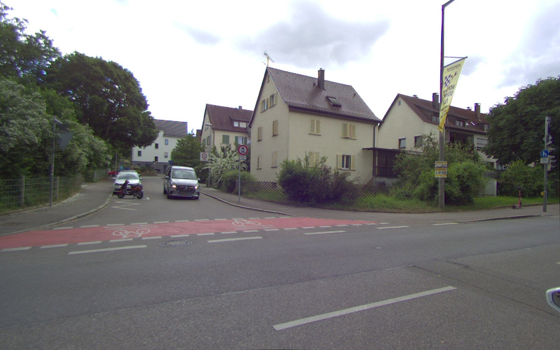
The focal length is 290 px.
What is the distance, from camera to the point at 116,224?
29.6ft

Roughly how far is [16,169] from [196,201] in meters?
7.48

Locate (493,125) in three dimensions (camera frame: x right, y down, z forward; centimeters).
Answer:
(2052, -479, 2785)

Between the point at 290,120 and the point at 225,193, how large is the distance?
8765 millimetres

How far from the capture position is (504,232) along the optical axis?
869 cm

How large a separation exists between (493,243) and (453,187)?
33.7 feet

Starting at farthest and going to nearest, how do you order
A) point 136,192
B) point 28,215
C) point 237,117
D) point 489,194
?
1. point 237,117
2. point 489,194
3. point 136,192
4. point 28,215

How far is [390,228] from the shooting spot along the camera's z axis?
9.32 m

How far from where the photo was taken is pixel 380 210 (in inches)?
550

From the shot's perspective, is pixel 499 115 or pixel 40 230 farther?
pixel 499 115

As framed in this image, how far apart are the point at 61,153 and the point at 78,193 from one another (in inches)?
125

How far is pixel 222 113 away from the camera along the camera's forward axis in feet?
169

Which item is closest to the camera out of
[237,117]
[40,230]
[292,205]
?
[40,230]

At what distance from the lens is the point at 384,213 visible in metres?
13.2

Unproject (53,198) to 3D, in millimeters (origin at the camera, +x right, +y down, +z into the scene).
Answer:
(-10268, 925, 12909)

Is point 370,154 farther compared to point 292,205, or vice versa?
point 370,154

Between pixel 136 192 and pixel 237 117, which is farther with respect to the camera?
pixel 237 117

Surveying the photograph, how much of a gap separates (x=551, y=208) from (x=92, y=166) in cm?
3686

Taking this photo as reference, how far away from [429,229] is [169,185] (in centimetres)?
1446

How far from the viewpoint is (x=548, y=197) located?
20.5 m

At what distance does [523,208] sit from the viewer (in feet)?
52.4

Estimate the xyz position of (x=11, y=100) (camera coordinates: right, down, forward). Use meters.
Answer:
(-10.67, -2.91, 11.32)

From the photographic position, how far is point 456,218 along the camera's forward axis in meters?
12.3
